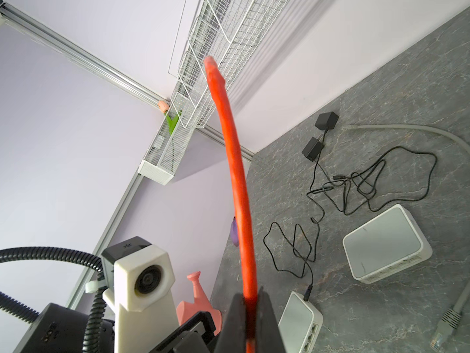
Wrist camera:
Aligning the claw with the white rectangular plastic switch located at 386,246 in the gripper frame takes 7.5 in right and 4.9 in down.
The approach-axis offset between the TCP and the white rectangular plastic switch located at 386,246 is 6.6 in.
